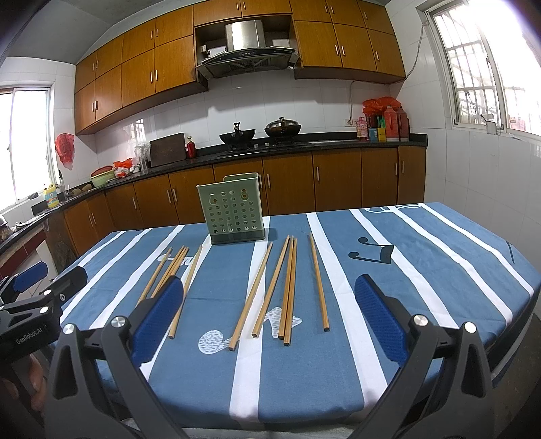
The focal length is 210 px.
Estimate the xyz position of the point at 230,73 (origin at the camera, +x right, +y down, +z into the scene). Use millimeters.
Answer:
(-392, -1440, 1649)

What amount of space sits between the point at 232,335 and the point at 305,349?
93 mm

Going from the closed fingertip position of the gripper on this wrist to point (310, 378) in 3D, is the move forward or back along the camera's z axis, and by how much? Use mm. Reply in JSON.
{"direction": "forward", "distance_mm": 35}

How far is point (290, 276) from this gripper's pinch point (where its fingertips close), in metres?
0.211

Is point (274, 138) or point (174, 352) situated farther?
point (274, 138)

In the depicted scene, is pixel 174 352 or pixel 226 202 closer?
pixel 174 352

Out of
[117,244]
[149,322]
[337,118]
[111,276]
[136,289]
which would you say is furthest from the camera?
[337,118]

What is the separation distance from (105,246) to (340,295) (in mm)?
678

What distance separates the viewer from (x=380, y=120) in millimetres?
1745

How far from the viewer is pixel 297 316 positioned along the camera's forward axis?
25.1 centimetres

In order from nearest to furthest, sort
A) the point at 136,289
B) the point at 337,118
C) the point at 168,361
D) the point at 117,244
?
the point at 168,361, the point at 136,289, the point at 117,244, the point at 337,118

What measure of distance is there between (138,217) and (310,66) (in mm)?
2019

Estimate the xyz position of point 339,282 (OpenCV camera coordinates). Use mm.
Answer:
(108, 98, 302)

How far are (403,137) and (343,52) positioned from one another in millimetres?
1008

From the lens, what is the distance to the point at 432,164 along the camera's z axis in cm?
143.9

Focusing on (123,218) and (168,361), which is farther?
(123,218)

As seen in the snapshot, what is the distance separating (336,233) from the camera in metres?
0.458

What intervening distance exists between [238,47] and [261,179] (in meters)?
1.258

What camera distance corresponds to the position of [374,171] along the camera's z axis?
155.3cm

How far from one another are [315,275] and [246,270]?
0.403ft

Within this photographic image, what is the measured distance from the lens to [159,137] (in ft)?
6.203

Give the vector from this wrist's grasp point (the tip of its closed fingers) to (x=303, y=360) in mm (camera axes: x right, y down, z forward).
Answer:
(36, 117, 59)

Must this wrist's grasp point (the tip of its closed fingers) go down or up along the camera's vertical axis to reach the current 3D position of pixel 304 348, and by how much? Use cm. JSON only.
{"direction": "down", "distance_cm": 11.1}

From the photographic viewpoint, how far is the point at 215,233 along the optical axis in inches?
18.43

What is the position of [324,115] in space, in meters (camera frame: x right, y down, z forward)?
(0.558, -1.069, 1.894)

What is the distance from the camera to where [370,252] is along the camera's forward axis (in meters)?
0.366

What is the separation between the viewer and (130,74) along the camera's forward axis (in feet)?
4.207
